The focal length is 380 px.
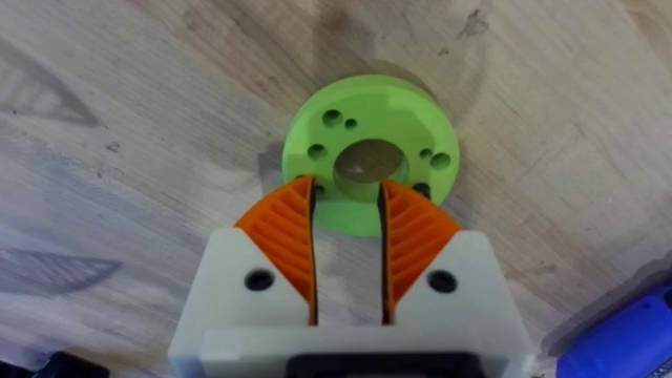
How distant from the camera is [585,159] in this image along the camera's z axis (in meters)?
0.215

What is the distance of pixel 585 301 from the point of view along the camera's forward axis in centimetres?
28.3

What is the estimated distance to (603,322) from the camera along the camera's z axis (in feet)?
0.946

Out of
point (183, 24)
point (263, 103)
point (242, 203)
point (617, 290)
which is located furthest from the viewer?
point (617, 290)

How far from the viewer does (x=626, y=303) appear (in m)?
0.286

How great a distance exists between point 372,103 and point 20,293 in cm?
27.1

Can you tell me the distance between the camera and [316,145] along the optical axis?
0.194 m

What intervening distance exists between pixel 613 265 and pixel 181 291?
29.8 cm

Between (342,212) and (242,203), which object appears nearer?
(342,212)

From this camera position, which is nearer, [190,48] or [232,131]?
[190,48]

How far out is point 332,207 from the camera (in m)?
0.201

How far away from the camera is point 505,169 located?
0.714ft

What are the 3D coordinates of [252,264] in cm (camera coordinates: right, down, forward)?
(-3.4, 3.1, 14.8)

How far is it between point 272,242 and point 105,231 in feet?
0.451

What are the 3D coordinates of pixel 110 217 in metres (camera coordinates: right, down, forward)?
(-0.137, 0.020, 0.229)

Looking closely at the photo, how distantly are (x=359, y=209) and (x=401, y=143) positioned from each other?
0.041 metres

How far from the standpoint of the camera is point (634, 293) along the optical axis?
0.279 m

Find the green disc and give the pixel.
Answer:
(370, 152)
